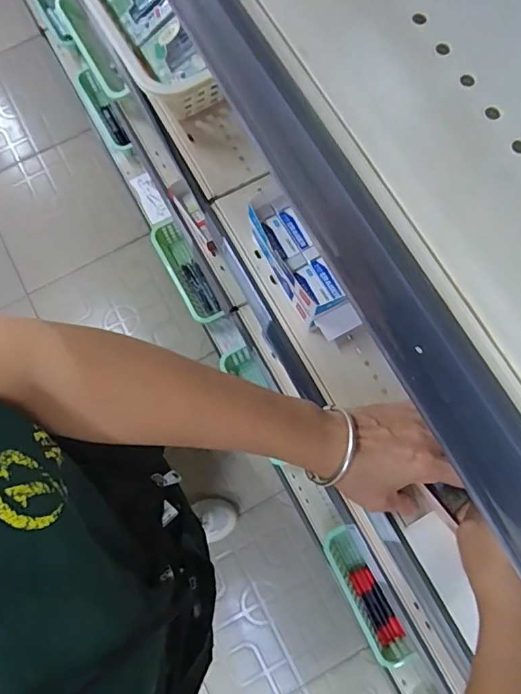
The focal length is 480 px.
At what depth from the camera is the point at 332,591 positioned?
1.221 m

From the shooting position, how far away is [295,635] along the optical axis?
44.99 inches

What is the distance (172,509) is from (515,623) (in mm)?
247

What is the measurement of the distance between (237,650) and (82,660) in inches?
42.68

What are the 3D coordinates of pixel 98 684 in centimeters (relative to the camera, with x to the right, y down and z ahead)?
(-7.1, 14.7, 21.1)

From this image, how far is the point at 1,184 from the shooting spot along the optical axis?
61.37 inches

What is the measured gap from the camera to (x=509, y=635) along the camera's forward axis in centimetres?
28.4

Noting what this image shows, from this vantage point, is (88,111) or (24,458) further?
(88,111)

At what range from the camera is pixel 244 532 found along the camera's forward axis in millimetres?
1270

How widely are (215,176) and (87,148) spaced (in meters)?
1.262

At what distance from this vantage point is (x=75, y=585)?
0.725 ft

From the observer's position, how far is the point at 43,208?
1.580 meters

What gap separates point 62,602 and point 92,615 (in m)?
0.018

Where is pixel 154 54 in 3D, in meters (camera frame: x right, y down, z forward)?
(-0.109, -0.301, 0.499)

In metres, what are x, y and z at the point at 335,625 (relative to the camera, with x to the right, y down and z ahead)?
(0.179, 0.669, 1.162)

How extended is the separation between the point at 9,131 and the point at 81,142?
0.961 feet

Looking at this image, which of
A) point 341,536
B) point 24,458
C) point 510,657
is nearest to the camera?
point 24,458

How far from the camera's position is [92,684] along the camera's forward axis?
0.683 ft

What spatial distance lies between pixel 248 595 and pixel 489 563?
972 mm

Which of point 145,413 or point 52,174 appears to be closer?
point 145,413

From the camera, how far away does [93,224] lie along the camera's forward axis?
5.474ft

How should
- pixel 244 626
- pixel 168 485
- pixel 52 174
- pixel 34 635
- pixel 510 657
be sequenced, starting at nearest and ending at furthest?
pixel 34 635, pixel 510 657, pixel 168 485, pixel 244 626, pixel 52 174

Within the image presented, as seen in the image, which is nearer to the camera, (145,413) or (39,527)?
(39,527)
